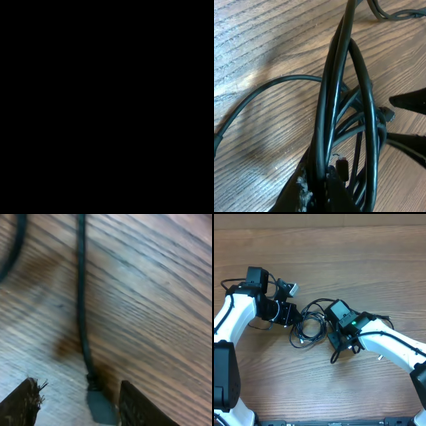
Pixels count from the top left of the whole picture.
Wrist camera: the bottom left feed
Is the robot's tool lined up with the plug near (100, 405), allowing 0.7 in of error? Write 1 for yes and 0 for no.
0
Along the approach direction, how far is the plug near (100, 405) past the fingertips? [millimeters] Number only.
14
